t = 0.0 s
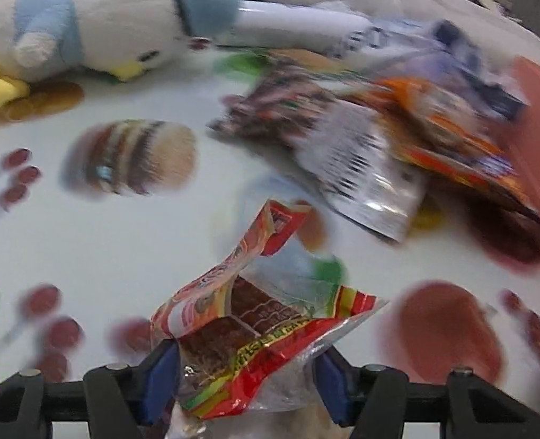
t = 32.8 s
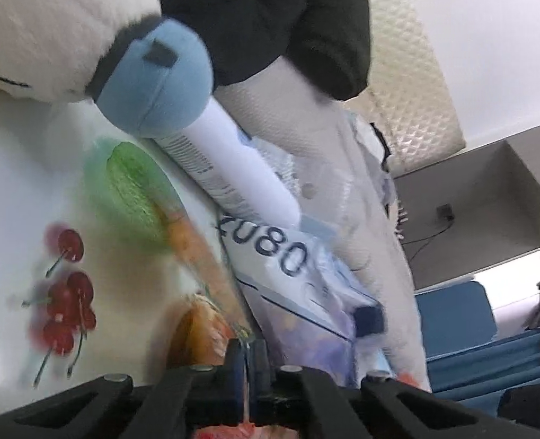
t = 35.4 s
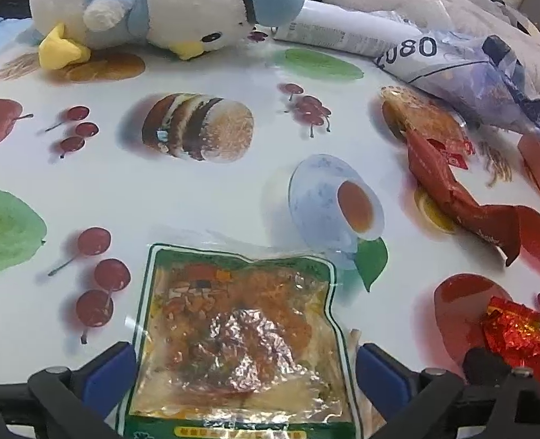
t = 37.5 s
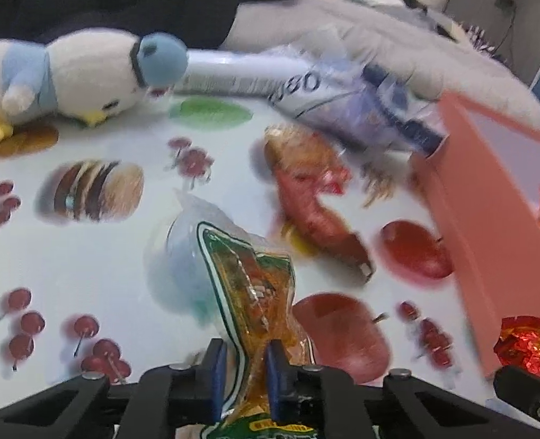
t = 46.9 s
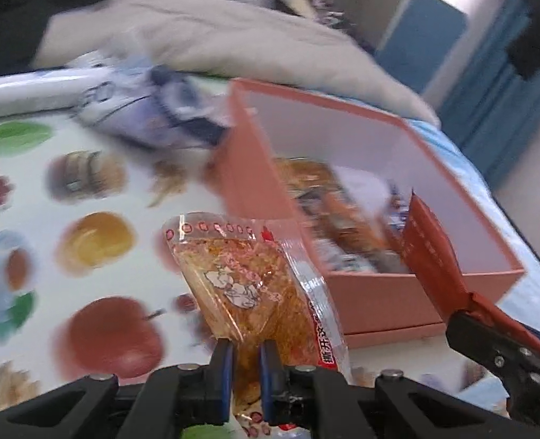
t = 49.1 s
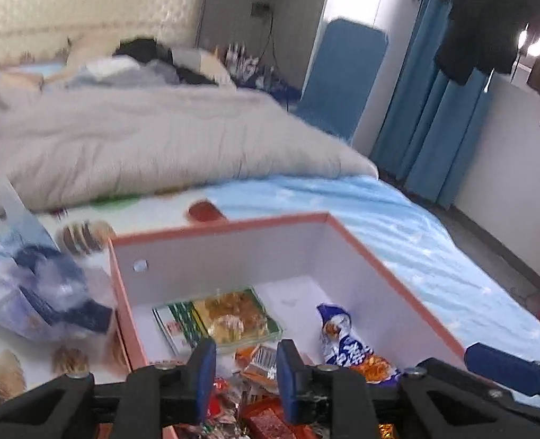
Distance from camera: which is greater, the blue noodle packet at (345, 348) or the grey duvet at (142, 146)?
The grey duvet.
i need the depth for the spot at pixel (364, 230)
Around 78.6cm.
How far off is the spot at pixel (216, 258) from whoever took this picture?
Around 51.1cm.
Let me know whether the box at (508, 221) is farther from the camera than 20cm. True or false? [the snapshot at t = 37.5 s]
True.
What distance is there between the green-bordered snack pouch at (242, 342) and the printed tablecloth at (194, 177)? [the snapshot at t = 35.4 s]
Around 12.5cm.
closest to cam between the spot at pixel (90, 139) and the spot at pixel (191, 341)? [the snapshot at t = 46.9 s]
The spot at pixel (191, 341).
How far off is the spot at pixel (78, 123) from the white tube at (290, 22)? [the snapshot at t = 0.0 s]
Around 27.5cm.
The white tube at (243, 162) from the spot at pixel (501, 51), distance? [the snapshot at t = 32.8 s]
Around 194.7cm.
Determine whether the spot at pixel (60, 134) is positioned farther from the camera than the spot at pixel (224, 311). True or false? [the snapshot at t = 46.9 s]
True.
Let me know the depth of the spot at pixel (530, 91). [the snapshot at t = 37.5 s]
Around 98.4cm.
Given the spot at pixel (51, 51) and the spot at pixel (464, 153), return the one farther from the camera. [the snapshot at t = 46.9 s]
The spot at pixel (464, 153).
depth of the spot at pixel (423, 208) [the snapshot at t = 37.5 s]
Around 46.2cm.
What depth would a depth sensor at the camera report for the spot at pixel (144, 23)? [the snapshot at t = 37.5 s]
Around 55.0cm.
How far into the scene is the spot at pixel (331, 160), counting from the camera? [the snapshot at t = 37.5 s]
Around 44.8cm.
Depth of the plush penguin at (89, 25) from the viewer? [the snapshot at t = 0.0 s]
Around 28.9cm.
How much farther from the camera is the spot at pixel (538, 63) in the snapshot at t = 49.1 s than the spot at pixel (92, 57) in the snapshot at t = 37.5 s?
75.7cm.
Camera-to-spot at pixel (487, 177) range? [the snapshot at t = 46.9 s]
Around 222.7cm.
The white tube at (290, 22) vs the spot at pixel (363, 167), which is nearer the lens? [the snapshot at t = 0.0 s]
The spot at pixel (363, 167).
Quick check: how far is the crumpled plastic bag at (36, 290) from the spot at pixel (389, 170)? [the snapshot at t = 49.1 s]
Around 240.1cm.
